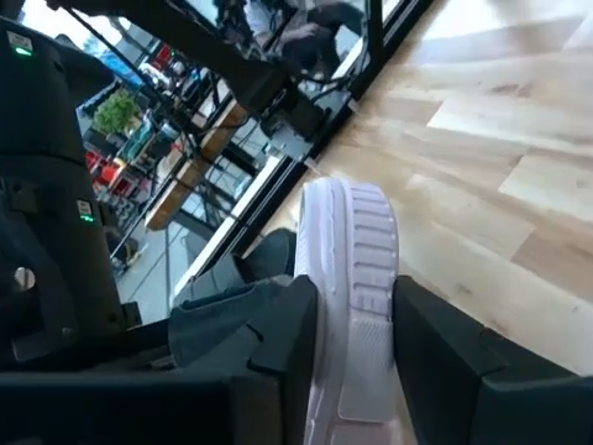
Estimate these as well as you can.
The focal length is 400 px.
range to the sole from gripper tips = 0.5 in
